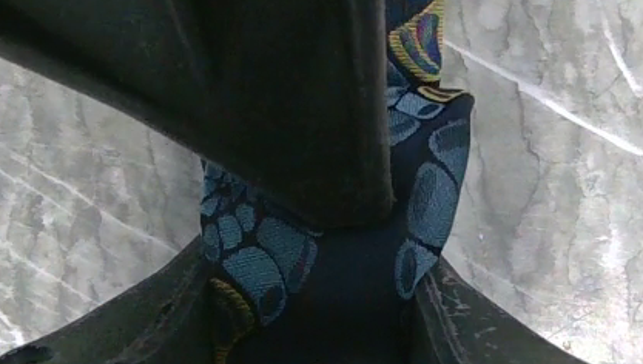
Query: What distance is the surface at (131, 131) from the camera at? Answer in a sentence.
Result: Relative to the camera, the surface at (131, 131) sits at a depth of 6.1 inches.
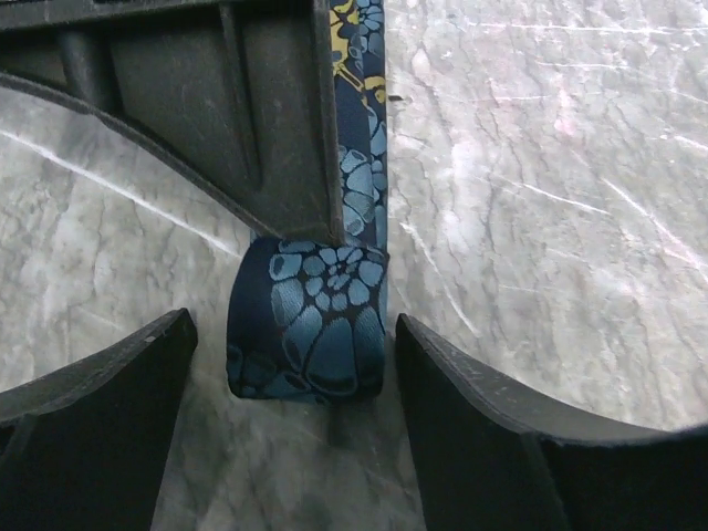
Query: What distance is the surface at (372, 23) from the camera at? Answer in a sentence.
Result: Relative to the camera, the surface at (372, 23) sits at a depth of 7.7 inches.
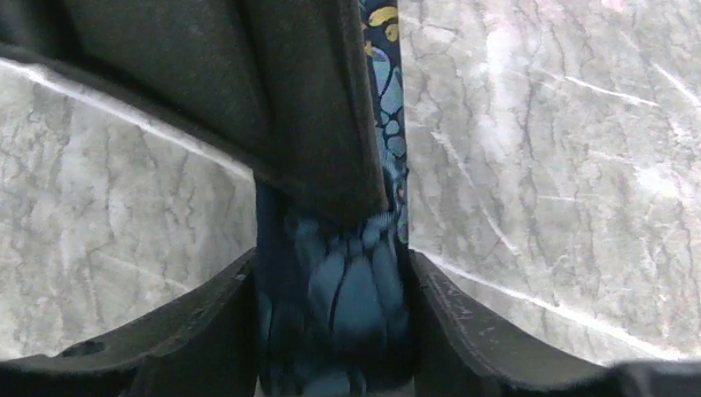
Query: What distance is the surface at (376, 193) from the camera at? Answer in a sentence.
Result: Relative to the camera, the surface at (376, 193) sits at a depth of 4.5 inches.
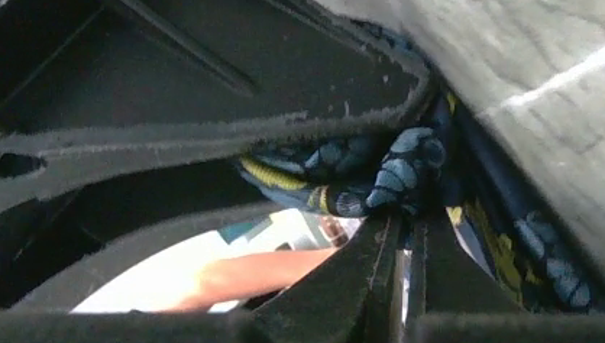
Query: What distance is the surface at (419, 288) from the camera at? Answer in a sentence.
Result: Relative to the camera, the surface at (419, 288) sits at a depth of 3.4 inches.
